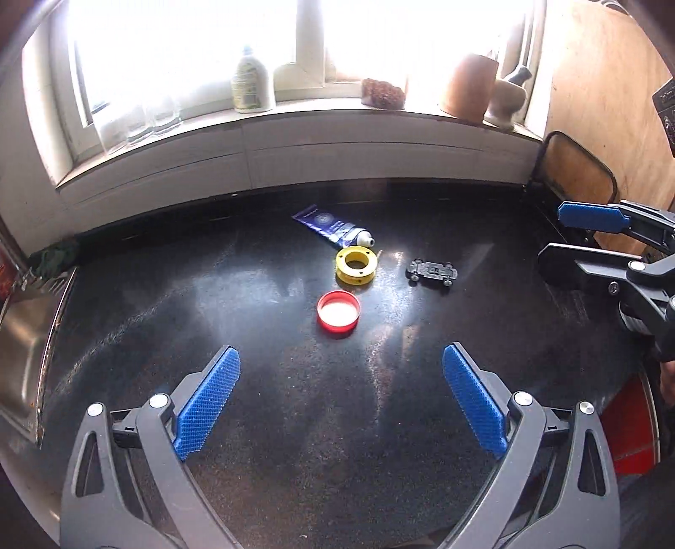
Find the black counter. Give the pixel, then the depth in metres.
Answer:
(295, 422), 0.232 metres

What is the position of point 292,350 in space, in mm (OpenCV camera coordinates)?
(-54, 89, 286)

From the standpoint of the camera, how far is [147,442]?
1.81 inches

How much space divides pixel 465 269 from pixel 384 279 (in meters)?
0.14

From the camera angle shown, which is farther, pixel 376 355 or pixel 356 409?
pixel 376 355

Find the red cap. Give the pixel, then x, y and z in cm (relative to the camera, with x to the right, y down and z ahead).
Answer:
(338, 314), at (0.0, 5.0, 31.4)

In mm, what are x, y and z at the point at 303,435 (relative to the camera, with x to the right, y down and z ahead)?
(-36, 163, 224)

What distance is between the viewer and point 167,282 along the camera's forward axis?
0.34 meters

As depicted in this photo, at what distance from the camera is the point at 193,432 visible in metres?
0.07

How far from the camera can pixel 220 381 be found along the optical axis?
94mm

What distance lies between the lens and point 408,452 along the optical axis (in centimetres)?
21.2

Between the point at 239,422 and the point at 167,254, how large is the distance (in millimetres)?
309

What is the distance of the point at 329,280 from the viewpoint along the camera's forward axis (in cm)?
35.2

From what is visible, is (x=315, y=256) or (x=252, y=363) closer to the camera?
(x=252, y=363)

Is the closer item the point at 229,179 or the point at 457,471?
the point at 457,471

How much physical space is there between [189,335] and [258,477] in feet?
0.64

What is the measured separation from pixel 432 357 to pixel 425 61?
519 mm

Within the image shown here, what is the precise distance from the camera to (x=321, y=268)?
14.40 inches

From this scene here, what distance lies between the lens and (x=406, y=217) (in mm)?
450
